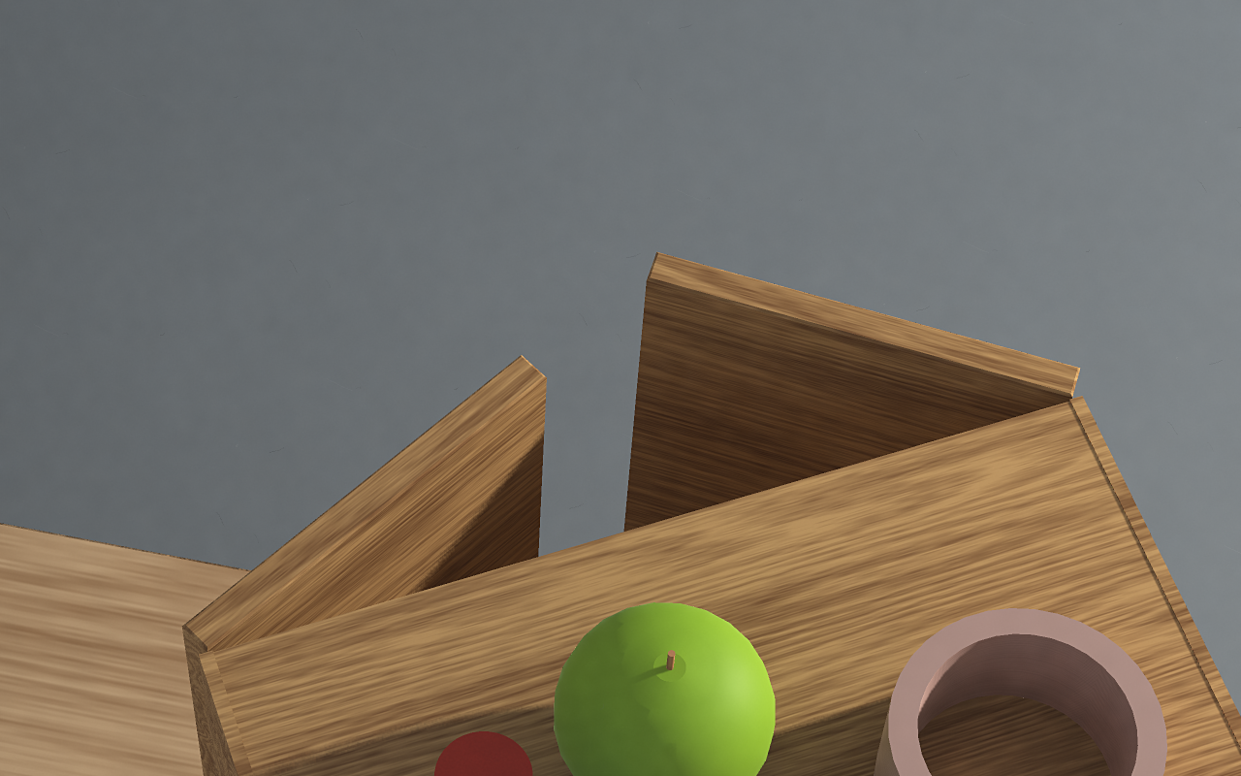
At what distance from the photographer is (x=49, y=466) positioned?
2591 mm

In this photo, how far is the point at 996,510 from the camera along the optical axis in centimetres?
127.9

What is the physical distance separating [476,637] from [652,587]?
2.67 inches

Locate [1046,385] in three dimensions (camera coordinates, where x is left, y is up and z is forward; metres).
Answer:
(-0.162, 0.001, 1.309)

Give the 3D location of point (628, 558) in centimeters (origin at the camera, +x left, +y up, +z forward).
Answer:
(-0.3, -6.3, 126.2)

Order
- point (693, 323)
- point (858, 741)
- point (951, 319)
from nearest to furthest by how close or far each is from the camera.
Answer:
point (858, 741)
point (693, 323)
point (951, 319)

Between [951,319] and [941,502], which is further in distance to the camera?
[951,319]

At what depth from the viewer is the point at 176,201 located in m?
2.721

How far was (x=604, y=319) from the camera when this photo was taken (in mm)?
2680

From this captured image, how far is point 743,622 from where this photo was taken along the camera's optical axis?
125.0 cm

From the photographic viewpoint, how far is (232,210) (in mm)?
2718

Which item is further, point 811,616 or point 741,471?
point 741,471

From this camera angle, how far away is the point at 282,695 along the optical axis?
1.227m

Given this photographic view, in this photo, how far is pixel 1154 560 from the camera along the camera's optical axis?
1.270 m

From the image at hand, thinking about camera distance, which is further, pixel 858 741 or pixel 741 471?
pixel 741 471

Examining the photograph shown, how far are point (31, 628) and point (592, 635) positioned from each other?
0.641 m

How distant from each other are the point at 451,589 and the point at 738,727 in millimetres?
142

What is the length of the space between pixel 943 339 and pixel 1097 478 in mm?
81

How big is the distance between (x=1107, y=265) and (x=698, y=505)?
1.324 metres

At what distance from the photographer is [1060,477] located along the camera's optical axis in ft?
4.225

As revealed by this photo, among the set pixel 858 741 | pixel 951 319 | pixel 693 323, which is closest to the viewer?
pixel 858 741

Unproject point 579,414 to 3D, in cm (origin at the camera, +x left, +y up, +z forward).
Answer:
(3.2, -2.0, 263.4)

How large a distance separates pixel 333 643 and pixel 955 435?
0.815 feet
